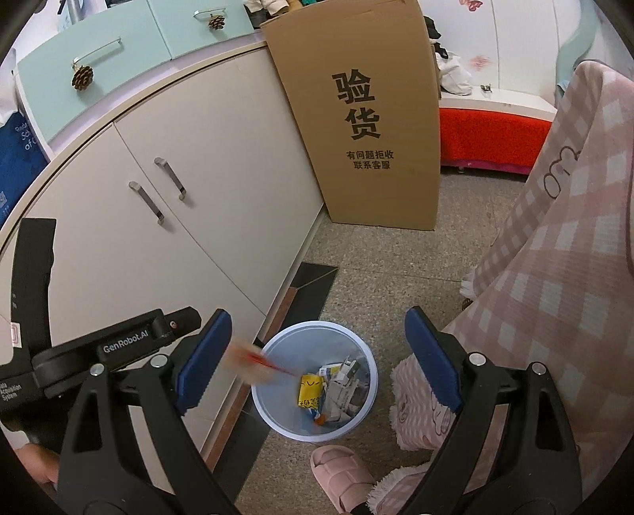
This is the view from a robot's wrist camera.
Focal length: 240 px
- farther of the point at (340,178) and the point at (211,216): The point at (340,178)
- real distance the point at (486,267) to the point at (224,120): 60.1 cm
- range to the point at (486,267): 26.6 cm
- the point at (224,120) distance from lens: 50.3 cm
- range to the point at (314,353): 57.4 cm
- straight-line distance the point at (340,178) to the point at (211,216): 50.0 cm
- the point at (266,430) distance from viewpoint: 56.1 cm
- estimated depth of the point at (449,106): 80.2 cm
